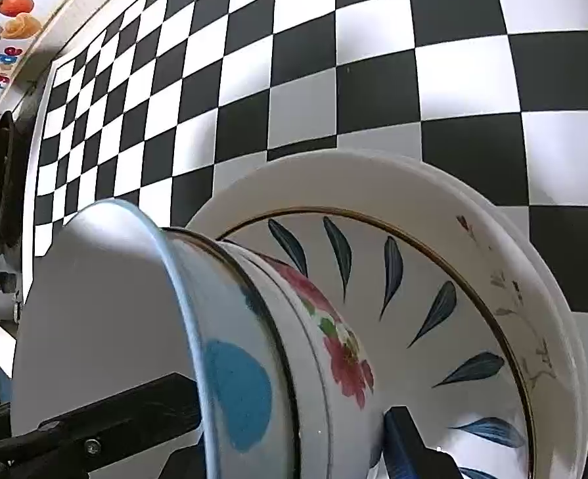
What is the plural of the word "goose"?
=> Geese
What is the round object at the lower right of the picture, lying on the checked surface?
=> It is a plate decorated with dark blue leaf shapes.
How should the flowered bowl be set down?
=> Slowly and gently, so it doesn't chip.
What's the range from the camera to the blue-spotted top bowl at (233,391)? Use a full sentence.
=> Looking through the camera, the blue-spotted top bowl at (233,391) is about 0.069m away.
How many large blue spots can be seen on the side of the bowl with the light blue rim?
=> There is one large blue spot.
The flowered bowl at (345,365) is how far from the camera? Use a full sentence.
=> Along the camera's viewing axis, the flowered bowl at (345,365) is 0.097m out.
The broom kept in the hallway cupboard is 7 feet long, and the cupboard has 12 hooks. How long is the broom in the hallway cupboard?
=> The broom is 7 feet long.
